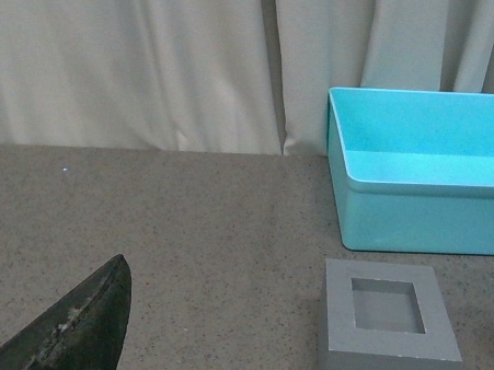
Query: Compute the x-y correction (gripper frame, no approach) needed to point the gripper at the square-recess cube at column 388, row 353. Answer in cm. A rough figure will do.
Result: Right 7cm, down 18cm
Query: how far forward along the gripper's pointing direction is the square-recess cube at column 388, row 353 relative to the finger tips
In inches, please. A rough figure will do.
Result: Approx. 5in
